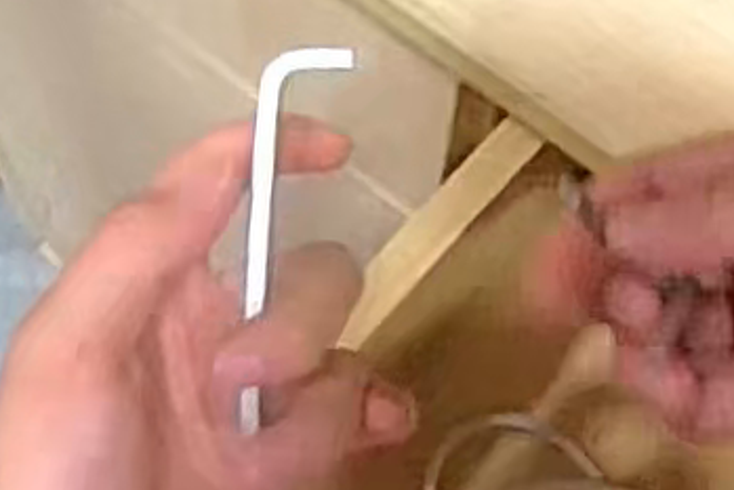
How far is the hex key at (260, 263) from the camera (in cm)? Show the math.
Edges: (340, 46), (241, 427)
True span ≈ 9.5 cm
Span in pixels = sqrt((340 - 241)^2 + (427 - 46)^2) = 394 px
Focal length ≈ 1350 px
Depth = focal length * true span / span in pixels = 1350 * 9.5 / 394 = 32.6 cm
